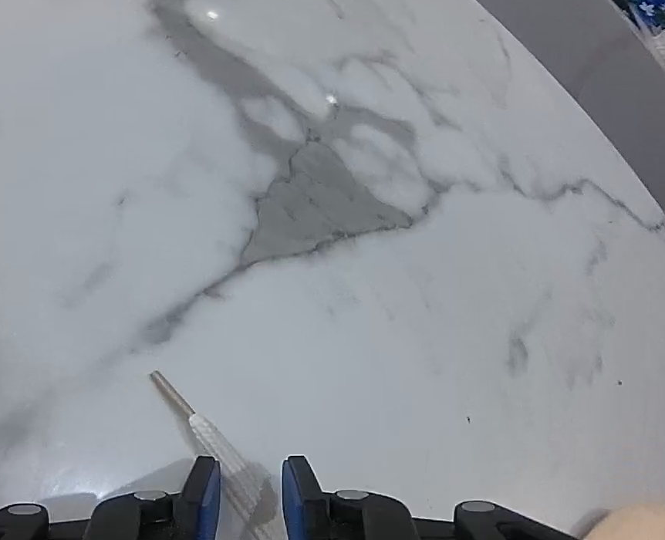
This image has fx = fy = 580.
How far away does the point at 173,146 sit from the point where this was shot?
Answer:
0.203 m.
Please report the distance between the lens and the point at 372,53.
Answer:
0.296 m.
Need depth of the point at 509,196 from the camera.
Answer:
0.317 m.
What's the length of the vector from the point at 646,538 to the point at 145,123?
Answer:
0.276 m.
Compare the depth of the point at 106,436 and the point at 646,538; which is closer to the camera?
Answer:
The point at 106,436.
